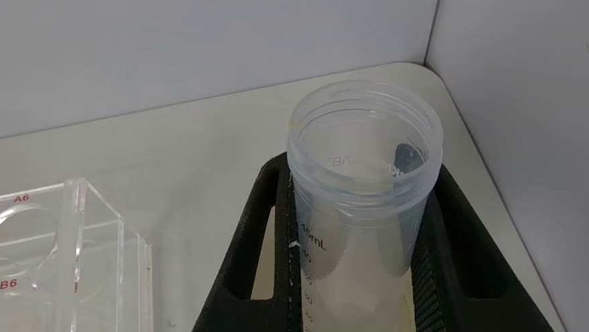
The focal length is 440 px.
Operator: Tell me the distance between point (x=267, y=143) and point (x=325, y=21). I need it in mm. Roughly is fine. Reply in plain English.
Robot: That's roughly 81 millimeters.
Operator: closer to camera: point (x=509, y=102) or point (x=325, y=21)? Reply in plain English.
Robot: Point (x=509, y=102) is closer.
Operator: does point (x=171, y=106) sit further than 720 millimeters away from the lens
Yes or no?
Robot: no
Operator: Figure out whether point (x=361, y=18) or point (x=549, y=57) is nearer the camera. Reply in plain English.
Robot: Point (x=549, y=57) is the nearer one.
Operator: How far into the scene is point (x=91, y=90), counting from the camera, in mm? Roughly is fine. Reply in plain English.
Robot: Maybe 275 millimeters.
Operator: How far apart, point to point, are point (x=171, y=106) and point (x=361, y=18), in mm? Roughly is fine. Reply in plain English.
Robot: Straight line: 136 millimeters.
